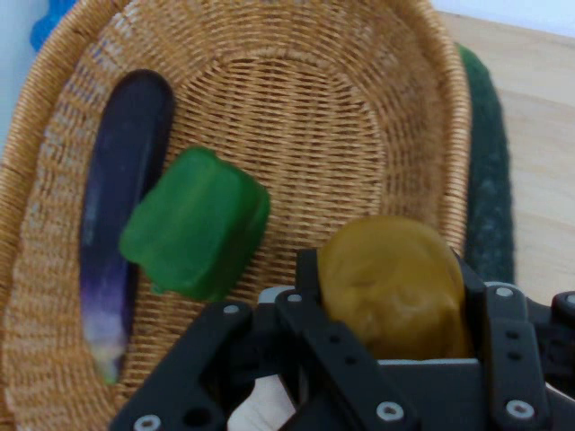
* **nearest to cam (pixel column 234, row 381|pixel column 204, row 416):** pixel column 204, row 416
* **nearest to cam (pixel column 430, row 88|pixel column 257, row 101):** pixel column 430, row 88
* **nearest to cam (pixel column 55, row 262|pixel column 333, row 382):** pixel column 333, row 382
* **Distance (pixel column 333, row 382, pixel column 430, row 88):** 224 millimetres
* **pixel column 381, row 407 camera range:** 94 millimetres
